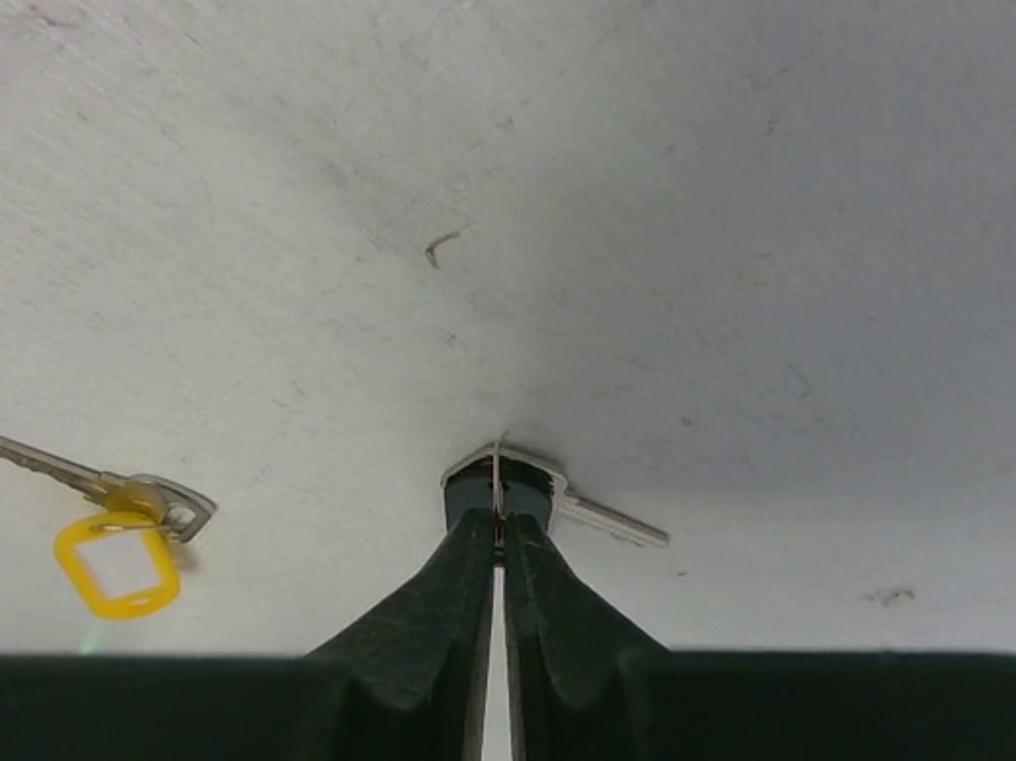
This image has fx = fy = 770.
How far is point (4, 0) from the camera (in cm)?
8.2
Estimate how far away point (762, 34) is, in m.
0.08
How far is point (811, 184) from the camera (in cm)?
9.3
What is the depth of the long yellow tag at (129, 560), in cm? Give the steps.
Physical size ~ 2.4 cm
Edge pixels: (73, 583), (167, 546)
Apparent size = sqrt((167 - 73)**2 + (583 - 546)**2) = 101 px
Distance = focal length * physical size / apparent size = 770 * 2.4 / 101 = 18.3 cm
